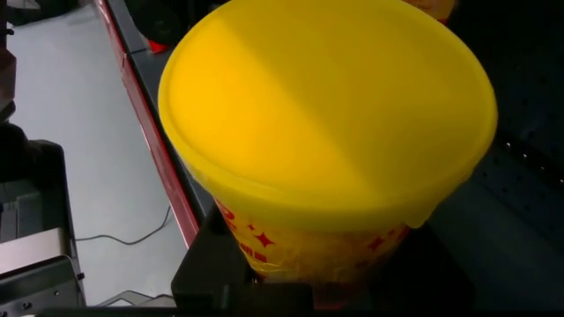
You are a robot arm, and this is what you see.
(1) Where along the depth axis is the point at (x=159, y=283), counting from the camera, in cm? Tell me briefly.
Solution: From where the picture was taken, the point at (x=159, y=283) is about 113.1 centimeters away.
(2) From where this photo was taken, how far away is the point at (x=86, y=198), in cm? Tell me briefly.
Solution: Looking through the camera, the point at (x=86, y=198) is about 133.9 centimeters away.
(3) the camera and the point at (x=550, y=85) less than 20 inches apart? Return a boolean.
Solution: true
